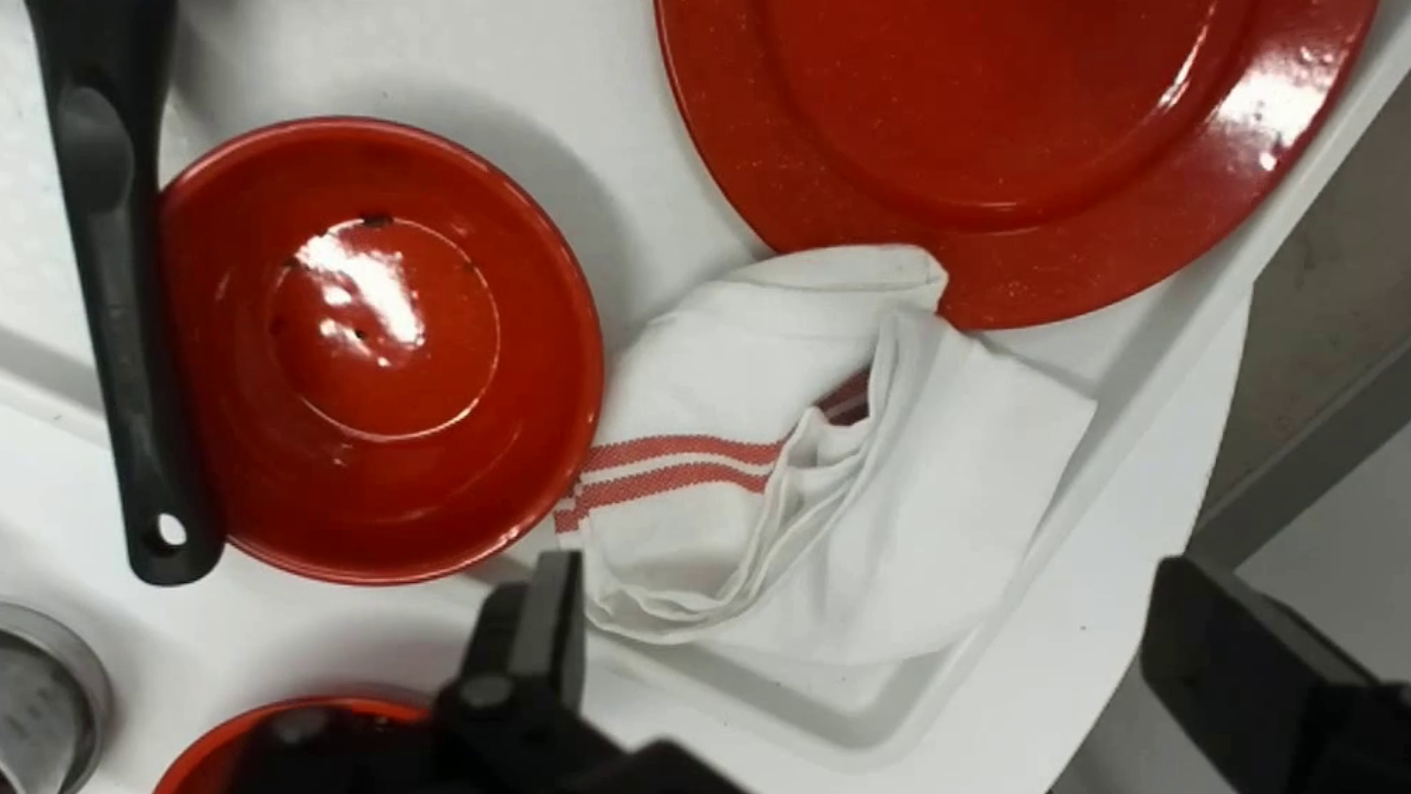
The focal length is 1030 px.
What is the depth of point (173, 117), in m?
0.37
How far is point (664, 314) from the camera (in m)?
0.38
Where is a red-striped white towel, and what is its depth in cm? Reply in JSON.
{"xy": [857, 475], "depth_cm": 36.7}
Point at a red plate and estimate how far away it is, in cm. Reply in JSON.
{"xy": [1018, 129], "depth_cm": 38.9}
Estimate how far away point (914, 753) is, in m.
0.49
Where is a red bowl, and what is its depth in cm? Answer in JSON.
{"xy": [379, 354], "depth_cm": 40.4}
